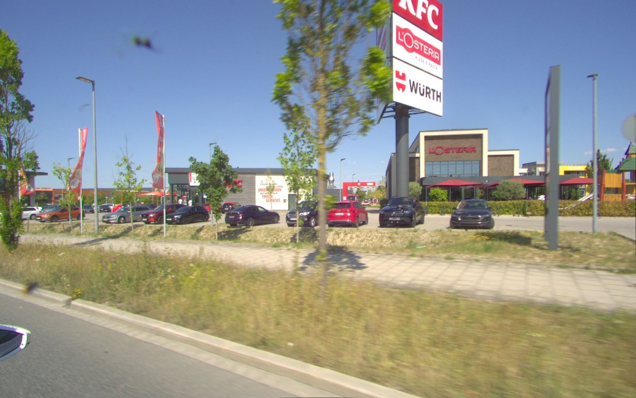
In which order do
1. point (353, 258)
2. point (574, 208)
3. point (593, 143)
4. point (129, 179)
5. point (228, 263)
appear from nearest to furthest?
point (228, 263), point (353, 258), point (593, 143), point (129, 179), point (574, 208)

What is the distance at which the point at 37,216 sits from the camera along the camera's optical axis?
126 feet

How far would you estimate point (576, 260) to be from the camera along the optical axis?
6927 millimetres

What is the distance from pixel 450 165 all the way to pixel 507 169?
6.64 m

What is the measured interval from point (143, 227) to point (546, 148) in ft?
86.3

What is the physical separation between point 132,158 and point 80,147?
3733 millimetres

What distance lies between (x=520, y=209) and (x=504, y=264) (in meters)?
22.4

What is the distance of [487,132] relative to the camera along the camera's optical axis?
129 feet

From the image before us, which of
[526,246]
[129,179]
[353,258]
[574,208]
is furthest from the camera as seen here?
[574,208]

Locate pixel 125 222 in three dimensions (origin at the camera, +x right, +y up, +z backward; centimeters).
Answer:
(-1760, -154, -2964)

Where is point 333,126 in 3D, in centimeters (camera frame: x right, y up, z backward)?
(23, 116, -500)

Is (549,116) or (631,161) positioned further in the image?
(631,161)

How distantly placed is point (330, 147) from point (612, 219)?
25644mm

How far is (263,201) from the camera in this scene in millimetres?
48229

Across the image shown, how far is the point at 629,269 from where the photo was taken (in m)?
6.12

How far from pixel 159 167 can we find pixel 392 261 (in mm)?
14638

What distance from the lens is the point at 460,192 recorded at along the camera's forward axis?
45.1 meters

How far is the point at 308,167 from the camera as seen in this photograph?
15505 mm

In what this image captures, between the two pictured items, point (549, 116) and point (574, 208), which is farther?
point (574, 208)

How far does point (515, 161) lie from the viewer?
39.2 meters

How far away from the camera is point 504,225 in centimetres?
1888

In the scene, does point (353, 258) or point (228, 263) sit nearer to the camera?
point (228, 263)

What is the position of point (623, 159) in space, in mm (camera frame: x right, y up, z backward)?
(22013, 3197, -23440)
